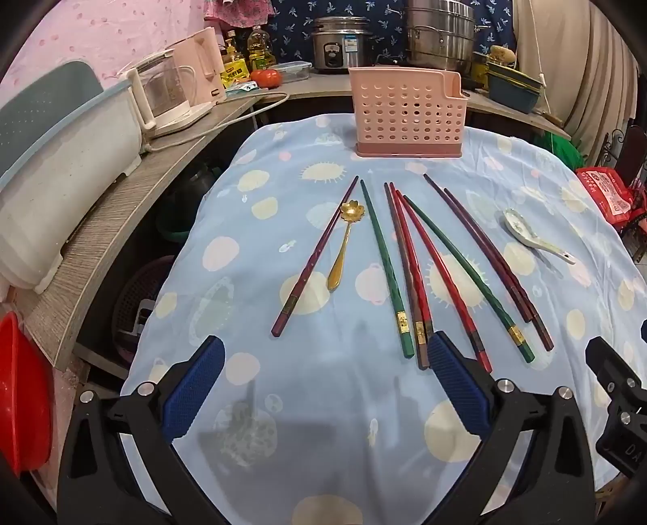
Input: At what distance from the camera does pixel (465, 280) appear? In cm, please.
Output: approximately 21.3 cm
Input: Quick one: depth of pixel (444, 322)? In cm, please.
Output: approximately 19.1 cm
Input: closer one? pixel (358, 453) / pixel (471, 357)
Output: pixel (358, 453)
